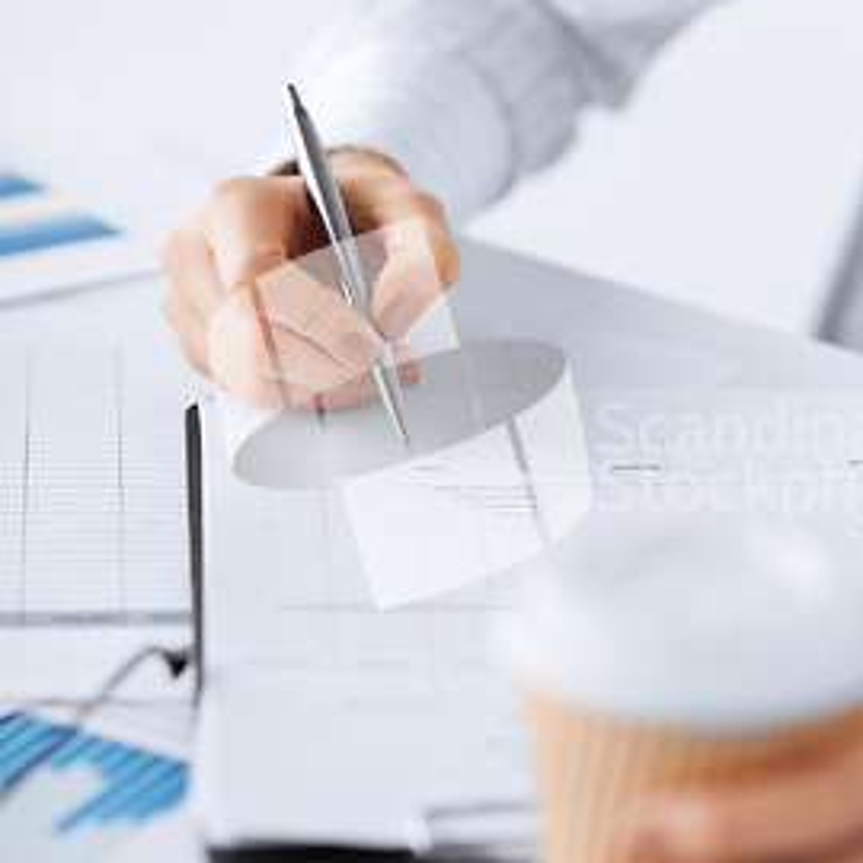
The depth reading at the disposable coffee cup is 725 mm.
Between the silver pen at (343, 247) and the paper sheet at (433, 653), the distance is 199 mm.
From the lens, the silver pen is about 1051 mm away.
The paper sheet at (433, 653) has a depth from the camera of 897 mm.
